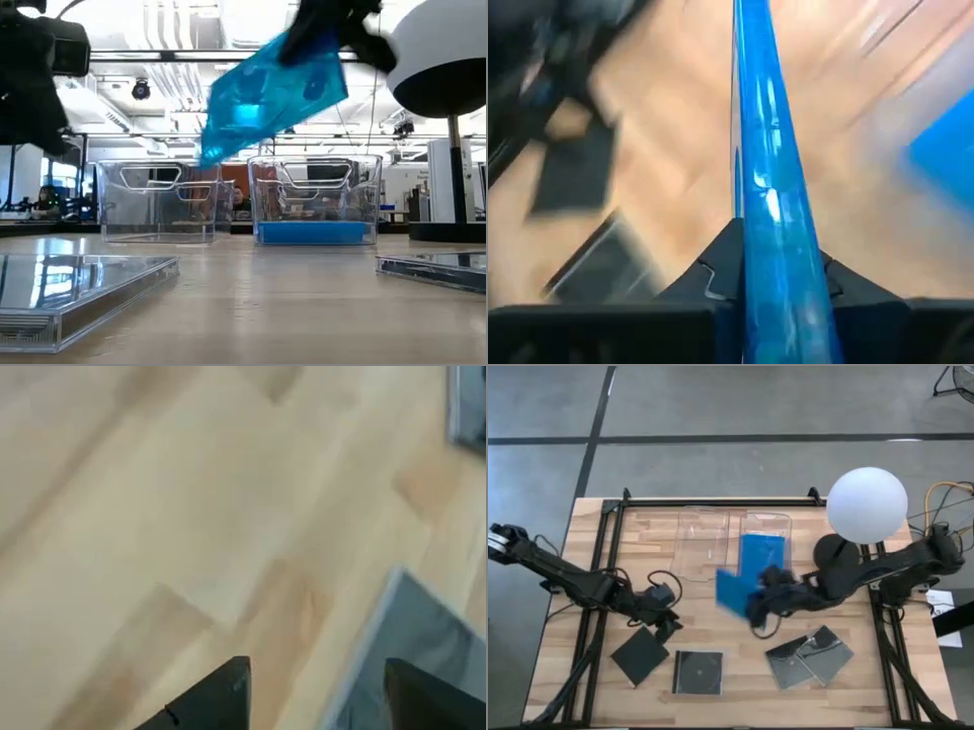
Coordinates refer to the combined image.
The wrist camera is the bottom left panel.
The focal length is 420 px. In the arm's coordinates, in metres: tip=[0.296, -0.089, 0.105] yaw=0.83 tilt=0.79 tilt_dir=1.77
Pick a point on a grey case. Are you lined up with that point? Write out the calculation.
Grey case: at (432, 636)
Going straight down, the gripper lands at: (187, 695)
Offset right in the image ≈ 0.174 m
Offset up in the image ≈ 0.044 m
Image right, in the arm's axes = (cos(yaw), sin(yaw)) = (cos(0.83), sin(0.83)) = (0.675, 0.738)
Image up, in the arm's axes = (-sin(yaw), cos(yaw)) = (-0.738, 0.675)
Move = offset right * image right + offset up * image up = 0.174 * (0.675, 0.738) + 0.044 * (-0.738, 0.675) = (0.085, 0.158) m
New position = tip + move = (0.296, -0.089) + (0.085, 0.158) = (0.381, 0.069) m
Distance to move = sqrt(0.085^2 + 0.158^2) = 0.179 m
Lined up (within 0.02 m)? 0.179 >= 0.02, so no
